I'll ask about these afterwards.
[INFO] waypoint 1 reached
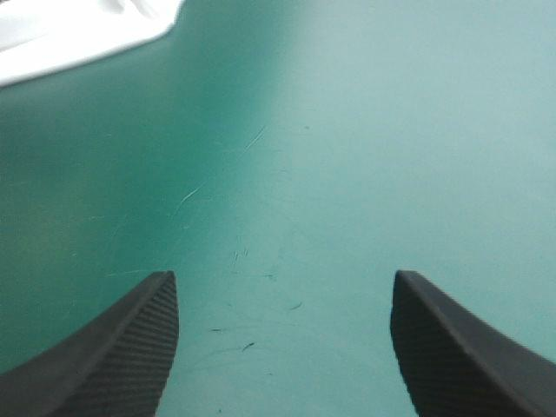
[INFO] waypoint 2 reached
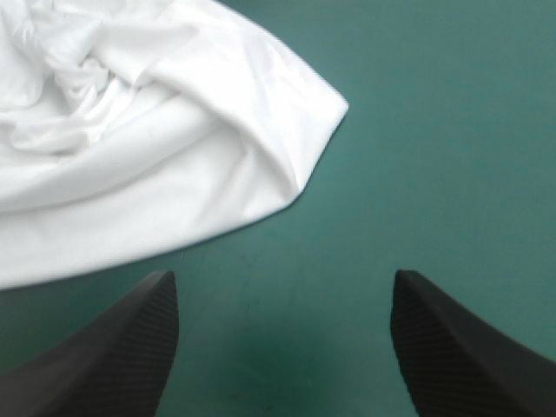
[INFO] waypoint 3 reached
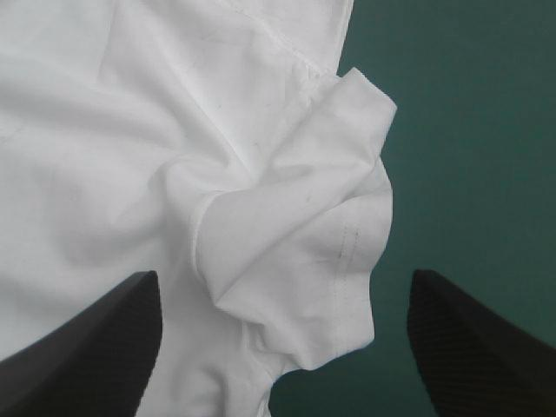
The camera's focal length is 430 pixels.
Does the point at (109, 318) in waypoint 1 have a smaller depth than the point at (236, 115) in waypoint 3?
Yes
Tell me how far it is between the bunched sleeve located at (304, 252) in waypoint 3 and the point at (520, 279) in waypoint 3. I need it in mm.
138 mm
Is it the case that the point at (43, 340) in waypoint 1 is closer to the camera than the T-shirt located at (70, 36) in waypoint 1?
Yes
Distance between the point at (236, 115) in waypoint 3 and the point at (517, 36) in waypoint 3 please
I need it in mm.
183 mm
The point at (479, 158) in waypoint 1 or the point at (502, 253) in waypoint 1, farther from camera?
The point at (479, 158) in waypoint 1
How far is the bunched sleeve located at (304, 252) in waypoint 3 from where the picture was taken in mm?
221 mm
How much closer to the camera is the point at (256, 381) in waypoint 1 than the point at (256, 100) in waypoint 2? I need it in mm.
81 mm
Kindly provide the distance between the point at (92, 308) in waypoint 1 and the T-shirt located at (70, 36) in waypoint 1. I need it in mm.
279 mm
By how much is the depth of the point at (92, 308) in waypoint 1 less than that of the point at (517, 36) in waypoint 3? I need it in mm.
48 mm
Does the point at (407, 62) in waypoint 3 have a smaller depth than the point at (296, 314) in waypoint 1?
No
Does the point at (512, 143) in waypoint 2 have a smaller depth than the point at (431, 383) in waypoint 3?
No
